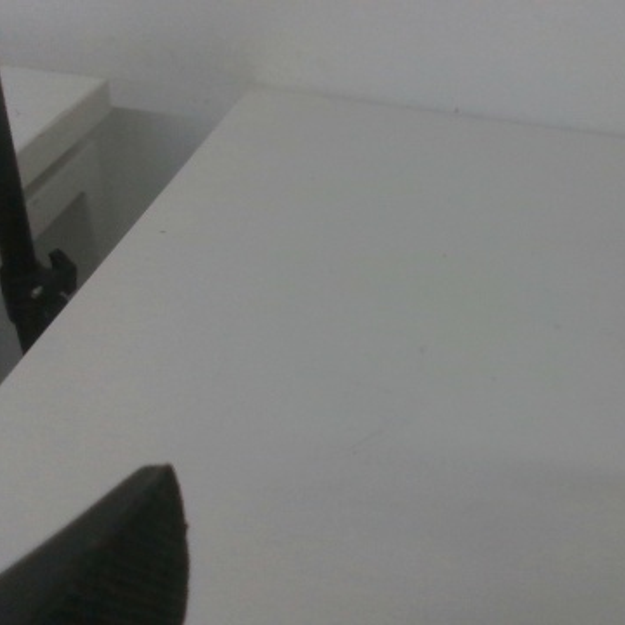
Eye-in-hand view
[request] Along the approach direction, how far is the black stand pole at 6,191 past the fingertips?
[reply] 31.9 cm
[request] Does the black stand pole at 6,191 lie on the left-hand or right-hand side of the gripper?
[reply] Left
